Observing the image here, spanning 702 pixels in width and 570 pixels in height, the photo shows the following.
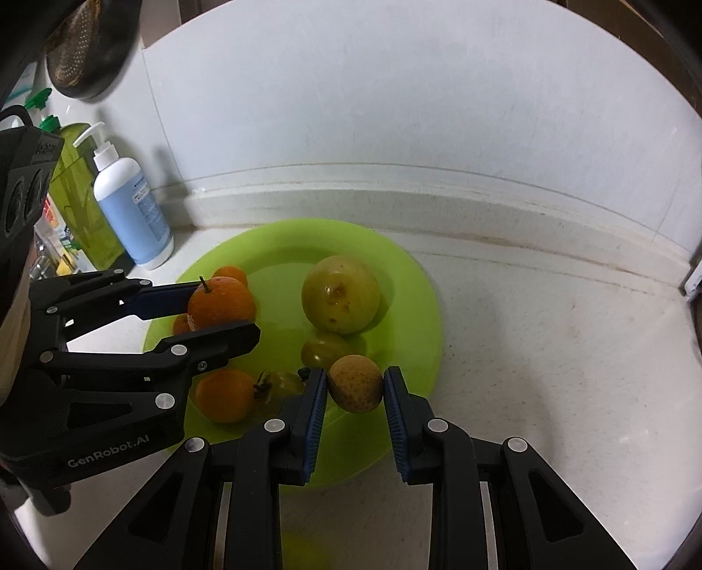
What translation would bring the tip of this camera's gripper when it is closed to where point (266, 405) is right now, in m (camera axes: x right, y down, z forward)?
(-0.048, 0.018, 0.000)

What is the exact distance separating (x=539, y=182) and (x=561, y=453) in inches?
8.74

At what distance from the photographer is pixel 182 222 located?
28.9cm

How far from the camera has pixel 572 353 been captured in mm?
156

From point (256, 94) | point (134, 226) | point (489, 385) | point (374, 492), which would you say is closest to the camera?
point (374, 492)

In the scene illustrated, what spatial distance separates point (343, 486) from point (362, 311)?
0.10m

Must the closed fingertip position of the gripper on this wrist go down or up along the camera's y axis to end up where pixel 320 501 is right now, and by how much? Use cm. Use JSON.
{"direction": "down", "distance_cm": 7.3}

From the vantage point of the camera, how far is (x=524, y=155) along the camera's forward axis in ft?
0.57

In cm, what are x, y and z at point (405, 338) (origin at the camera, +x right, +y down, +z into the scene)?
(3.1, 2.3, 16.1)

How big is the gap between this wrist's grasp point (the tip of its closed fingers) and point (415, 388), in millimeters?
34

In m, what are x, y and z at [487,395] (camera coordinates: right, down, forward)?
(0.083, 0.059, 0.148)

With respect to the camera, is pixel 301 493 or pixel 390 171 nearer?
pixel 301 493

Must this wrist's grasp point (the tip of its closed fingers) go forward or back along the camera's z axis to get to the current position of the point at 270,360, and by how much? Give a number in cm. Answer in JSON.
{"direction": "forward", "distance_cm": 4.1}

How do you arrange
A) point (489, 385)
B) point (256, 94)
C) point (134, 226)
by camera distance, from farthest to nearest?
point (134, 226) > point (256, 94) > point (489, 385)

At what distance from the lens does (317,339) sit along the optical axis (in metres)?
0.15

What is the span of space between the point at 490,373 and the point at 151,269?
35.4 centimetres

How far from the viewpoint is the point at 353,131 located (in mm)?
195

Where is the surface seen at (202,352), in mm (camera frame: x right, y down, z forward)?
(-65, 22, 102)

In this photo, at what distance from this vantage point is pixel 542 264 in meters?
0.21

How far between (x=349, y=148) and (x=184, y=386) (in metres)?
0.22

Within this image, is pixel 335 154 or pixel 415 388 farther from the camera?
pixel 335 154

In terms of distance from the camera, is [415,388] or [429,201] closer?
[415,388]

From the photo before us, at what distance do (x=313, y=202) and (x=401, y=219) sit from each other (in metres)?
0.09

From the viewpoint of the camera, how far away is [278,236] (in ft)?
0.76

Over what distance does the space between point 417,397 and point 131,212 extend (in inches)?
11.68

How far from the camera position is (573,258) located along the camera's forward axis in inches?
8.58

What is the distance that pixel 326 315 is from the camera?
149 mm
